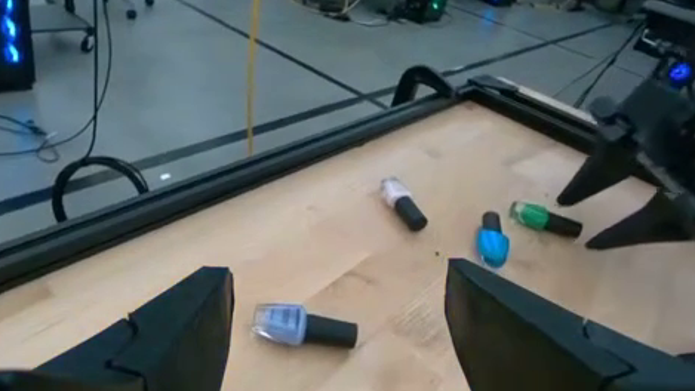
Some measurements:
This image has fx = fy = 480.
What's the left-right and up-down distance between where the gripper is pointing and the pale purple bottle near [303, 326] in meters?
0.005 meters left and 0.117 meters down, roughly.

Tell me the sideways offset of the blue bottle near [494, 240] relative to the end effector. Give it in meters.
Something like 0.153 meters right.

Straight-line distance, gripper fingertips to the green bottle near [543, 219] in meters?
The green bottle near [543, 219] is 0.397 meters away.

depth from camera for the pale purple bottle near [303, 326]
Give it in meters.
Maybe 0.284 meters.

